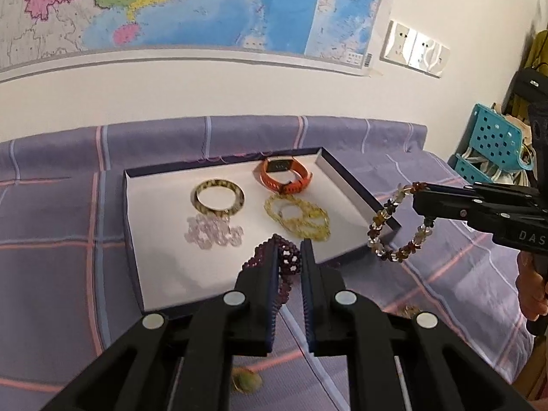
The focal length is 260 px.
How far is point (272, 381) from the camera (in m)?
0.17
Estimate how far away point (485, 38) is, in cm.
58.8
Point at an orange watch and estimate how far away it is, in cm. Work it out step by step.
Position in the image: (269, 165)
Endpoints: (260, 175), (312, 175)
Size in the image = 312 - 260 = 52 px
True size: about 7.5 cm
Depth = focal length * true size / size in the image = 260 * 7.5 / 52 = 37.5 cm
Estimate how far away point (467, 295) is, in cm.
26.6
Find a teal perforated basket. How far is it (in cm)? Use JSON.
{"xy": [497, 140], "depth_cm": 73.1}
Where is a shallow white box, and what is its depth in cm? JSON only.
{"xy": [174, 272], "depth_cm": 22.5}
